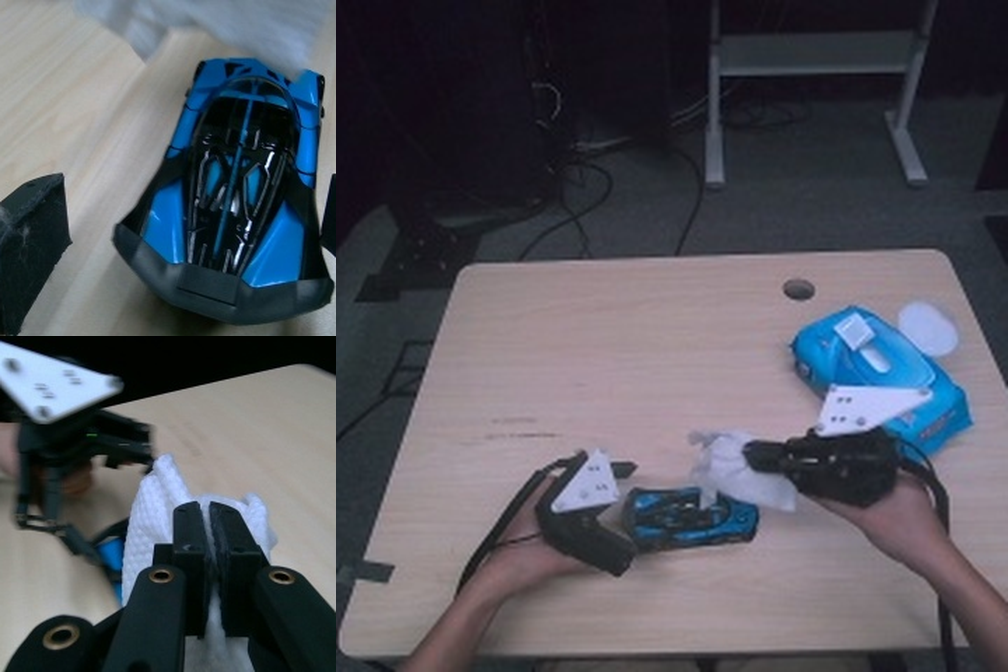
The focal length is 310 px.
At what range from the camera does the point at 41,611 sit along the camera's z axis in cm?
24.7

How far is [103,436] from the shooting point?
0.253 metres

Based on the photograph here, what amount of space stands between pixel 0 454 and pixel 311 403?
0.444m

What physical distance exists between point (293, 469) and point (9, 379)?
0.302 metres

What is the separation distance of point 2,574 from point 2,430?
13.3 cm

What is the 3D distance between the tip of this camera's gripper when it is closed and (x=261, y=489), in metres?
0.244

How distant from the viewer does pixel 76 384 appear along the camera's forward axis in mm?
205

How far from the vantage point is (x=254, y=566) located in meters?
0.070

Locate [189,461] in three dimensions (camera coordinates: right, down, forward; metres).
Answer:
(0.028, -0.054, 0.383)

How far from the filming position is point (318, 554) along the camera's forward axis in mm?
268

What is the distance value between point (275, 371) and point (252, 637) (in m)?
0.614

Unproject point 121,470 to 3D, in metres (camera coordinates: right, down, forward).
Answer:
(-0.057, -0.041, 0.377)

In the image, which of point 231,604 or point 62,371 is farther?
point 62,371

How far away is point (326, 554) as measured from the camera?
268 millimetres

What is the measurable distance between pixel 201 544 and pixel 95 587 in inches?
8.18

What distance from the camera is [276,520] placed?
11.88 inches

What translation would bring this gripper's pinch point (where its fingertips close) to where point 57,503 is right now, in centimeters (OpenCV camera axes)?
(-9.3, -0.7, 11.6)

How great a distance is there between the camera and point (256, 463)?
0.371 metres

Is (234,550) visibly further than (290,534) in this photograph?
No

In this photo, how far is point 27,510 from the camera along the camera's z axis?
0.229m

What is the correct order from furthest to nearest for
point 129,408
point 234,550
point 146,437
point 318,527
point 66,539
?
point 129,408 > point 318,527 > point 146,437 > point 66,539 > point 234,550

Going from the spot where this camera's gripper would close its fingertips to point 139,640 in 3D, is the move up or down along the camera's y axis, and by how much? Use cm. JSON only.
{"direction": "down", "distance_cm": 1.6}

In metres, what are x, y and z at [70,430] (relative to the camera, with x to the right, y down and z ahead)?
(-0.074, -0.056, 0.234)

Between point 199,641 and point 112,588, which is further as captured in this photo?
point 112,588

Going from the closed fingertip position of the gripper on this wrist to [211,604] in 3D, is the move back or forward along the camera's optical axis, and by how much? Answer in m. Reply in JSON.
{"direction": "back", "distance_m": 0.031}

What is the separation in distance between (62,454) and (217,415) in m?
0.298

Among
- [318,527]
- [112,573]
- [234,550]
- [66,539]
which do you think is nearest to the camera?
[234,550]
